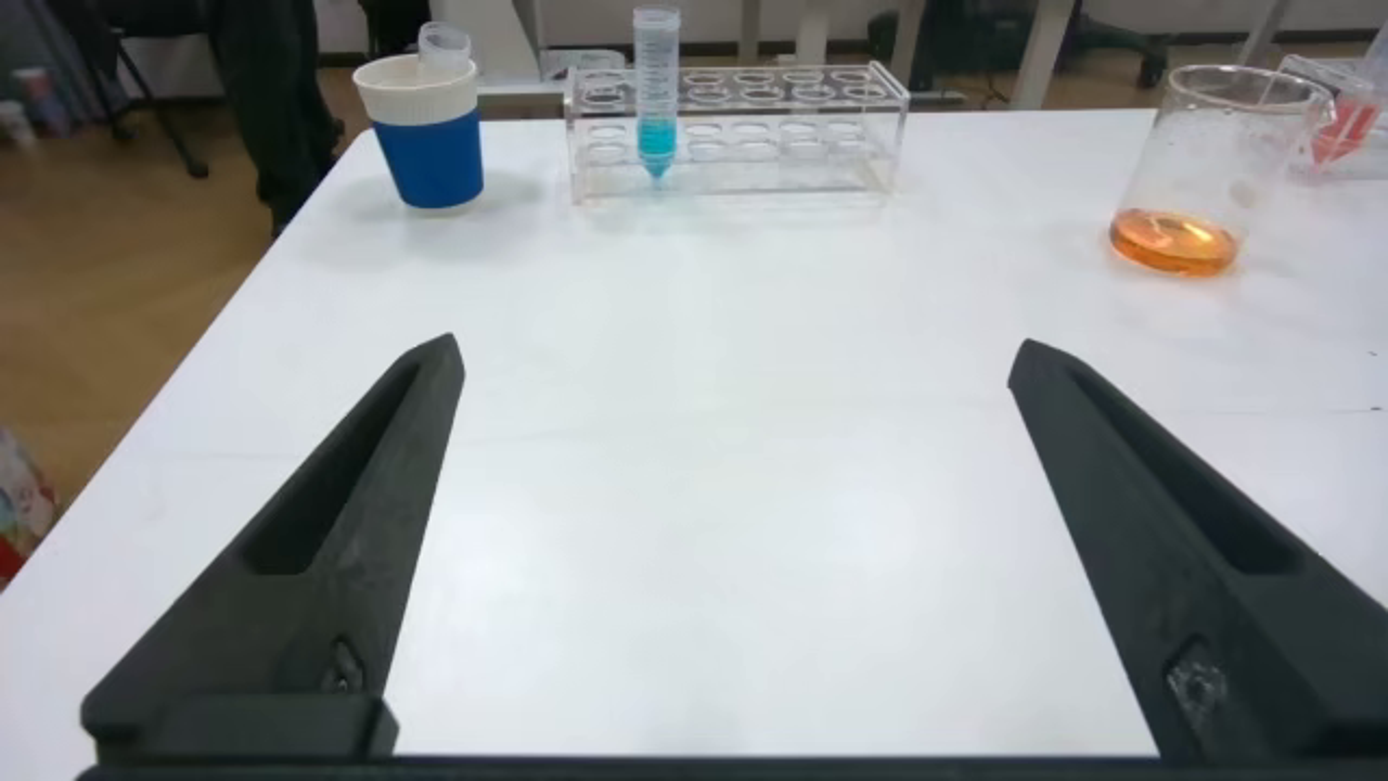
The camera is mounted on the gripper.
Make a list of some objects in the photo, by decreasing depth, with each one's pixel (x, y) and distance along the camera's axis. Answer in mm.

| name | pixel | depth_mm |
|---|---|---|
| clear plastic tube rack | [799, 126] | 586 |
| clear plastic tube | [443, 48] | 461 |
| blue paper cup | [426, 126] | 444 |
| plastic centrifuge tube | [656, 29] | 438 |
| glass beaker | [1222, 137] | 381 |

